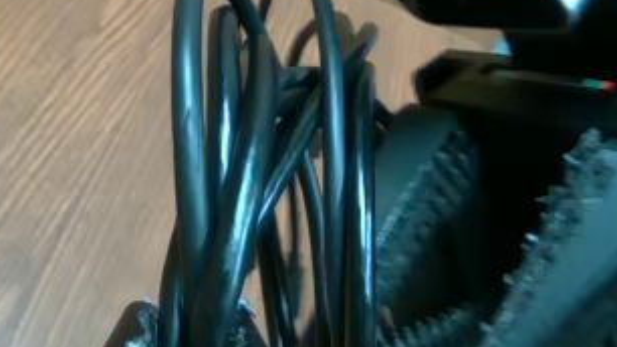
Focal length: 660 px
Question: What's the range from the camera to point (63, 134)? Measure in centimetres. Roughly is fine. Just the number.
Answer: 55

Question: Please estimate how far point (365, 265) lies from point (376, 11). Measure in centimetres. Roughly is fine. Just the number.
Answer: 75

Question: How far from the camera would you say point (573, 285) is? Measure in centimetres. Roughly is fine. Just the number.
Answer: 12

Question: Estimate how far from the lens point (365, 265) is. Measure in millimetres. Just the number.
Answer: 114

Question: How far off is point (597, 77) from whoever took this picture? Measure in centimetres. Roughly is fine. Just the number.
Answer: 16

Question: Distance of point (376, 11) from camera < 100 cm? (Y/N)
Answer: Y

